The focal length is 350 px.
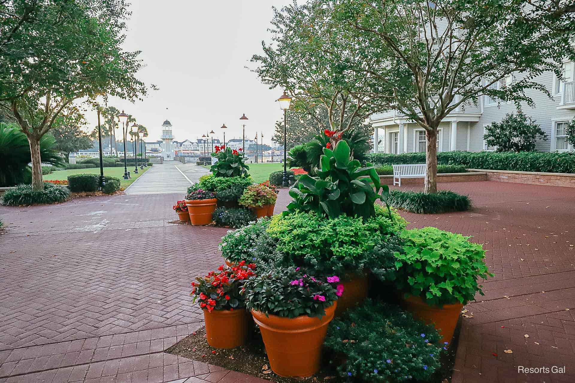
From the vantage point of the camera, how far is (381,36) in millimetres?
8953

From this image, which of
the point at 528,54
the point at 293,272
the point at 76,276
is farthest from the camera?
the point at 528,54

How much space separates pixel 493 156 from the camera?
746 inches

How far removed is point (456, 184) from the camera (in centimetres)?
1759

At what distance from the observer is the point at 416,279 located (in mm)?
3008

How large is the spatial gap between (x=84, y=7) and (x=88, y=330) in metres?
9.87

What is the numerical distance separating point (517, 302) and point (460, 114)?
21.8 m

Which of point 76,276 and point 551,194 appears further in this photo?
point 551,194

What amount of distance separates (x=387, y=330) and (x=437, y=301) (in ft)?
1.75

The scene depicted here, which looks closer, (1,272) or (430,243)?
(430,243)

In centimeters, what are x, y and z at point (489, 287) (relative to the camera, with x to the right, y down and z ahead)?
(255, 122, 446)

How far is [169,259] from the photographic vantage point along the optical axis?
237 inches

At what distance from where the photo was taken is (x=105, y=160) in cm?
4950

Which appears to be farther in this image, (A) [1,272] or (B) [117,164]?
(B) [117,164]

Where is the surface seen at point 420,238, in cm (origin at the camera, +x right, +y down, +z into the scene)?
(124, 44, 328)

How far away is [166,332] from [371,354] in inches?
81.6

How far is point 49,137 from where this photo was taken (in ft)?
52.7

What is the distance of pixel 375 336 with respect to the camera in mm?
2682

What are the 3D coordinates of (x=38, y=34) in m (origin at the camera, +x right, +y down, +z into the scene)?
(-5.62, -3.55, 7.96)

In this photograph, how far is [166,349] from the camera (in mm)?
3186

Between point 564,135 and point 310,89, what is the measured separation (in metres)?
14.0

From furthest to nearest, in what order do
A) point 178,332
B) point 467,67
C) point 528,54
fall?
point 467,67, point 528,54, point 178,332

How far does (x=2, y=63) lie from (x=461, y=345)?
30.0ft
